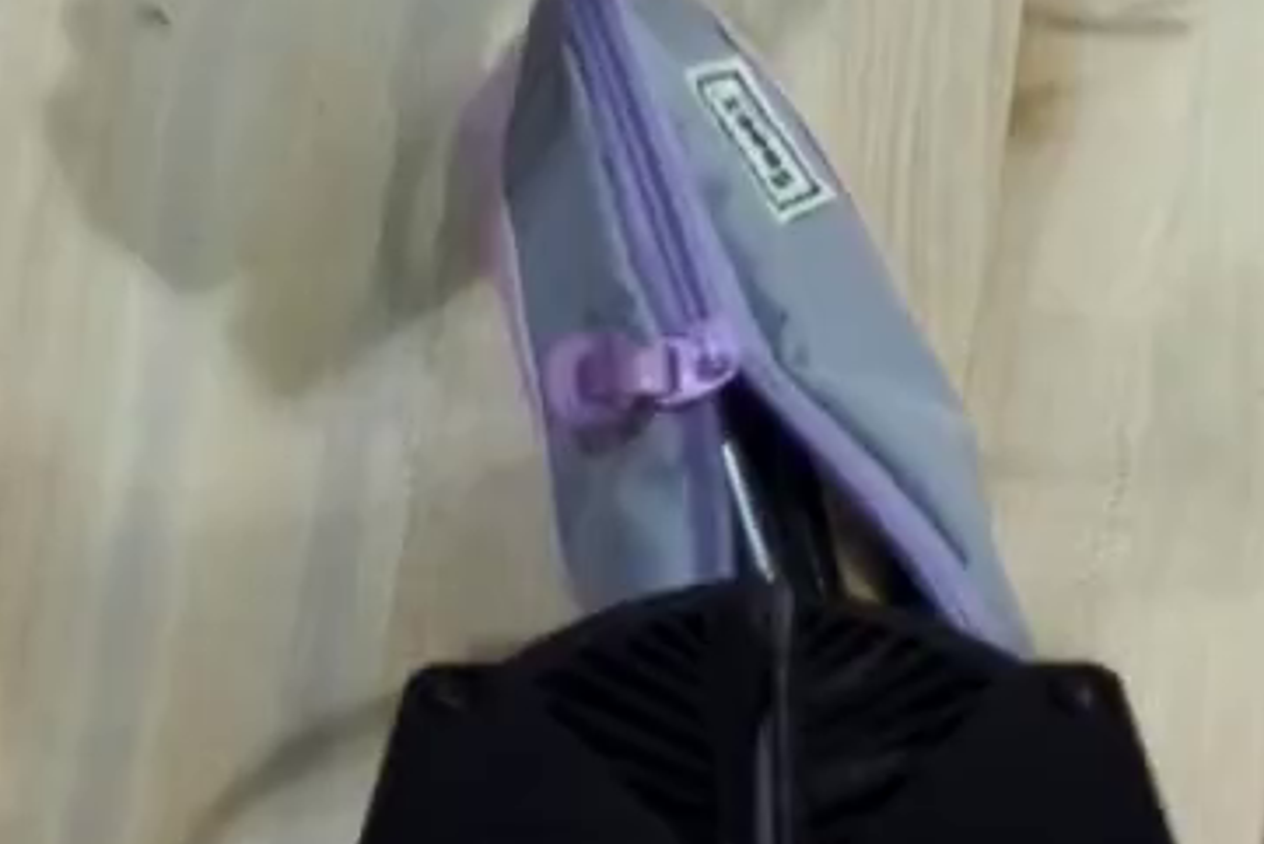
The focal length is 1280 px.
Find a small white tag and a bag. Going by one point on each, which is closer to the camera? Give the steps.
Small white tag: at (796, 194), depth ≈ 27.2 cm
Bag: at (726, 358), depth ≈ 23.3 cm
Comparison: 23.3 < 27.2
Closer: bag
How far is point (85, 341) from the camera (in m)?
0.322
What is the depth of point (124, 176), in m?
0.326
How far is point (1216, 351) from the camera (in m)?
0.336
